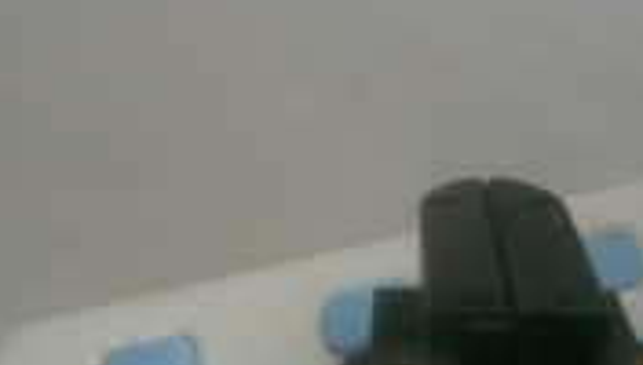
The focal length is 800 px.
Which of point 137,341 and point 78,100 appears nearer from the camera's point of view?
point 137,341

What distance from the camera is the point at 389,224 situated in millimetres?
189

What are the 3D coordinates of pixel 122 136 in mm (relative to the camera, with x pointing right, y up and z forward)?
(-51, 12, 215)

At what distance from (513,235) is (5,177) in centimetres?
16.2

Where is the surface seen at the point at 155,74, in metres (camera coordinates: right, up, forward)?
(-0.045, 0.030, 0.225)

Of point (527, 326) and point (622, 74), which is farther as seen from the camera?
point (622, 74)

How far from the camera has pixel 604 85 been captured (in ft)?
0.650

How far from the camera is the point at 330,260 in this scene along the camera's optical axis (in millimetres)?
153

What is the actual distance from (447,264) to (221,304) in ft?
0.249

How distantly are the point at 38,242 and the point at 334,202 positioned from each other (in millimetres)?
73

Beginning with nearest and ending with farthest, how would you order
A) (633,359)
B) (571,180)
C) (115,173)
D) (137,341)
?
(633,359) → (137,341) → (571,180) → (115,173)

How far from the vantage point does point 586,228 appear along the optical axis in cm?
14.7

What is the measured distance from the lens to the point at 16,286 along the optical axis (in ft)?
0.647

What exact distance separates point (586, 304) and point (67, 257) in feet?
0.493

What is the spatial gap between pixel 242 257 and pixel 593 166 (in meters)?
0.087

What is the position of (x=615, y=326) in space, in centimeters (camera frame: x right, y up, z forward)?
(2.9, -1.4, 7.6)

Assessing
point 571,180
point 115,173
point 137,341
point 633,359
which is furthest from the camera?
point 115,173

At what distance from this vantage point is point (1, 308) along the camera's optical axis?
0.639 feet

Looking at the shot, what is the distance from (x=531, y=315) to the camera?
0.076m

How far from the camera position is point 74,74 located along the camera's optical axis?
230mm

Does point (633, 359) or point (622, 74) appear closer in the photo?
point (633, 359)

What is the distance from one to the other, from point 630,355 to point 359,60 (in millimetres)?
154

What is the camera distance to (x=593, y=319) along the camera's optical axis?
0.247ft
